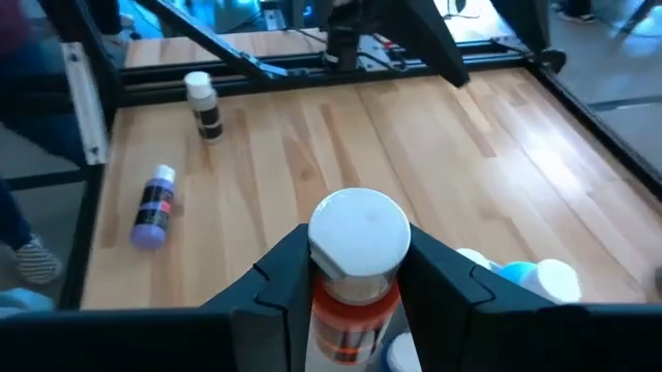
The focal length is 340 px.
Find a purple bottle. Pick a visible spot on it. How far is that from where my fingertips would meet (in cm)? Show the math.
Where the fingertips would meet: at (362, 240), depth ≈ 10.9 cm
Purple bottle: at (150, 225), depth ≈ 35.3 cm
Forward = object depth - fingertip depth = 35.3 - 10.9 = 24.4 cm
Right of the fingertips ≈ -19.9 cm
Down from the fingertips ≈ 2.6 cm
Straight-line distance = sqrt(forward^2 + right^2 + down^2) = sqrt(24.4^2 + (-19.9)^2 + 2.6^2) = 31.6 cm
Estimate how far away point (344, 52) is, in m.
0.54
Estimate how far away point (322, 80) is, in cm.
56.0
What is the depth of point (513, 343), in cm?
5.1
